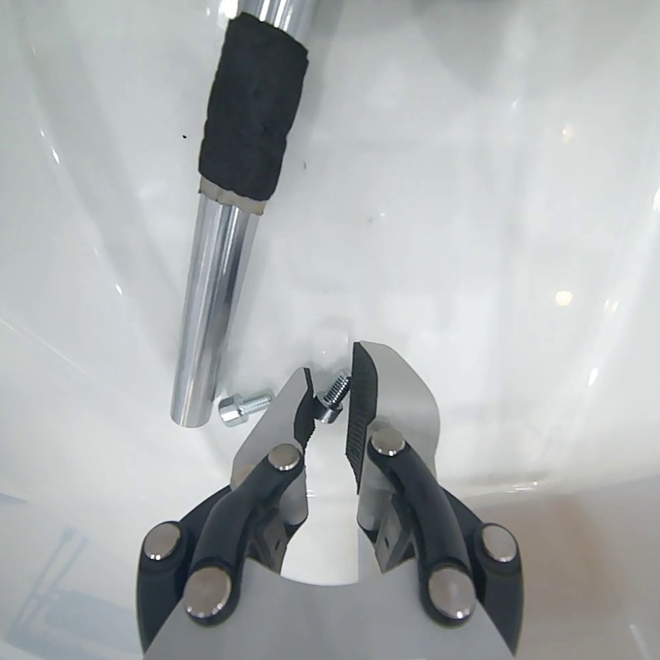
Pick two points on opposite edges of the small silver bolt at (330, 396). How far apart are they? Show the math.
Real size ≈ 2.2 cm
Edges: (321, 421), (340, 370)
Apparent size = √((340 − 321)² + (421 − 370)²) = 54 px
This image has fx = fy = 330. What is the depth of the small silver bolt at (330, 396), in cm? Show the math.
Depth = focal length × real size / apparent size = 330 × 2.2 / 54 = 13.4 cm
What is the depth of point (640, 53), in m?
0.073
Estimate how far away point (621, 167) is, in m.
0.089
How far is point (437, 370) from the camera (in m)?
0.134
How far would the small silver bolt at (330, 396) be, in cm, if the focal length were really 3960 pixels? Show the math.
Depth = focal length × real size / apparent size = 3960 × 2.2 / 54 = 161.3 cm
